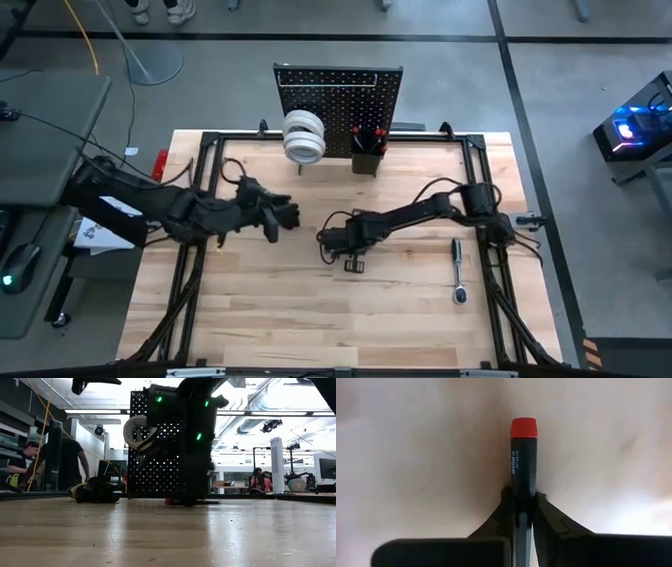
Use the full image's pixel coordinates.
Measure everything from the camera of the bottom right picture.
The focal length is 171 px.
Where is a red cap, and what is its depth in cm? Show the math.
Pixel: (523, 427)
Edge pixels: (511, 427), (536, 427)
Span in pixels = 536 - 511 = 25 px
Actual span ≈ 1.2 cm
Distance from the camera = focal length * actual span / span in pixels = 171 * 1.2 / 25 = 8.2 cm
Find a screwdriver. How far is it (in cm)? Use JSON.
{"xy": [523, 456], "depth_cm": 8.4}
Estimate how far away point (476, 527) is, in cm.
10.1
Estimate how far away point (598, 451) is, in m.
0.11
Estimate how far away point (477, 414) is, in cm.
8.7
